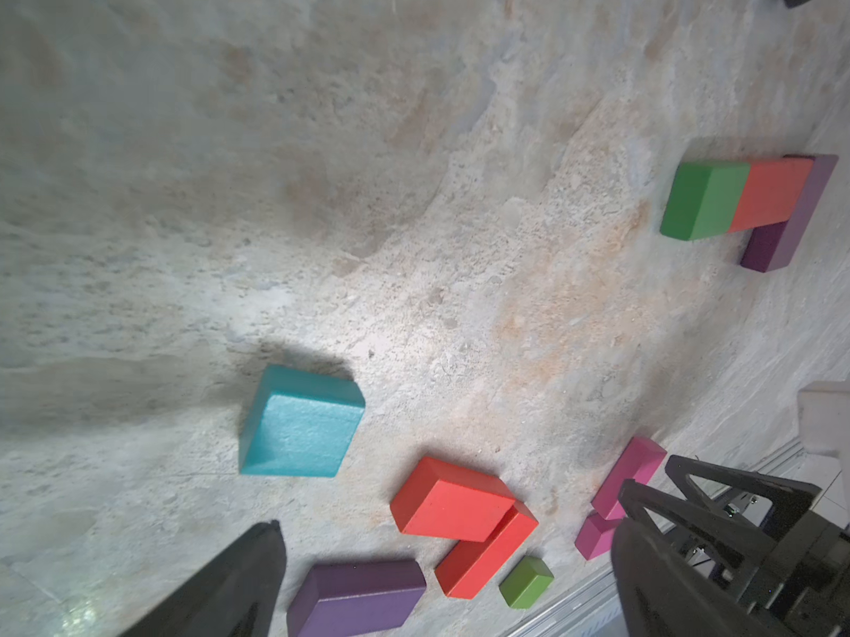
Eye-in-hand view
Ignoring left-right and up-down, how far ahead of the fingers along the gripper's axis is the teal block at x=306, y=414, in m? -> Estimated 0.023 m.
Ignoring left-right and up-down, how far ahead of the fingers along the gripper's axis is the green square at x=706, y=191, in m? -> Estimated 0.098 m.
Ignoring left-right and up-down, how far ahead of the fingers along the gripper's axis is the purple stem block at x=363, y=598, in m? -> Estimated 0.030 m.
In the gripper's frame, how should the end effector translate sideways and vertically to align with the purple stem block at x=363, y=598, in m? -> Move the gripper 0.039 m to the left and 0.083 m down.
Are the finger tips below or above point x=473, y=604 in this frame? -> In the frame, the finger tips are above point x=473, y=604.
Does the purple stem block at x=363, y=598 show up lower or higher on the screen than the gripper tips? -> In the image, the purple stem block at x=363, y=598 appears lower than the gripper tips.
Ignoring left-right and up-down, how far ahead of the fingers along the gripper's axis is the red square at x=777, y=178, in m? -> Estimated 0.123 m.
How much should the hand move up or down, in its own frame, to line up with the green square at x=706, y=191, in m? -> The up/down move of the end effector in its own frame that lines it up with the green square at x=706, y=191 is 0.070 m up.
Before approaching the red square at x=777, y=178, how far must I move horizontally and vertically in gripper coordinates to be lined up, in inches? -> The sideways and vertical offset from the gripper's axis to the red square at x=777, y=178 is 6.2 in to the right and 2.9 in up.
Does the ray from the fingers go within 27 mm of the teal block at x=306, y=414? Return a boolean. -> False
